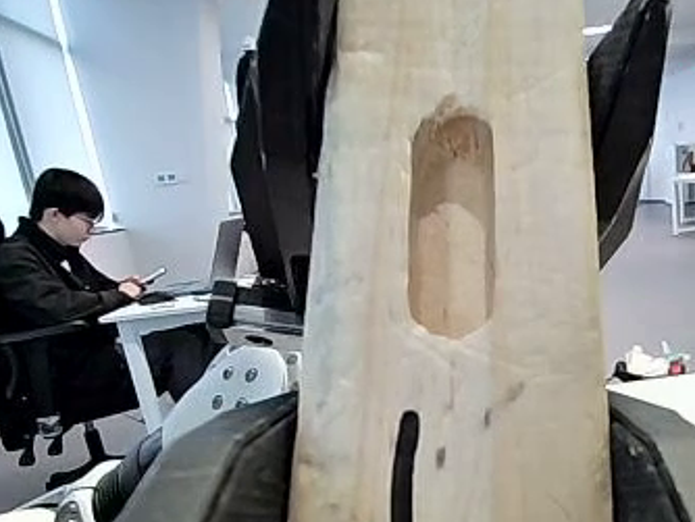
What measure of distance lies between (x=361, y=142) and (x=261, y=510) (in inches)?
2.17

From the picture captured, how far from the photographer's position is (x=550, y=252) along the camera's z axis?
0.085m

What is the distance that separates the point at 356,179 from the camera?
0.315 ft

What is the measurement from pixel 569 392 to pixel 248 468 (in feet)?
0.132

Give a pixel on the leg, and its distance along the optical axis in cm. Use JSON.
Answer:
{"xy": [450, 468], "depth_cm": 7.5}

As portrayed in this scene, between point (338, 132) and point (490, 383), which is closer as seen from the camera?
point (490, 383)

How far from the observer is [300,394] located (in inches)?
3.24

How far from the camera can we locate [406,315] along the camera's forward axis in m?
0.085

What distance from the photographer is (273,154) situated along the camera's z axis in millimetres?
109

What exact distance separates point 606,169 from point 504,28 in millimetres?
27

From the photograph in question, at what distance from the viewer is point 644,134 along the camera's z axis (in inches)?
3.89

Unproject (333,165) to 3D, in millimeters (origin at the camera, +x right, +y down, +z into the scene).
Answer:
(-2, -14, 99)

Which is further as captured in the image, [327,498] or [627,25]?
[627,25]

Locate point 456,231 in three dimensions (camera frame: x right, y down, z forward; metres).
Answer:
(0.016, -0.004, 0.093)

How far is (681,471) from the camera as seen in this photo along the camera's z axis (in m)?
0.060

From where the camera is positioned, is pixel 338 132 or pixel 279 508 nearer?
pixel 279 508

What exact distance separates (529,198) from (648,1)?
0.039 meters

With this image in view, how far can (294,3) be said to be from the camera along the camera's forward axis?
0.104 meters
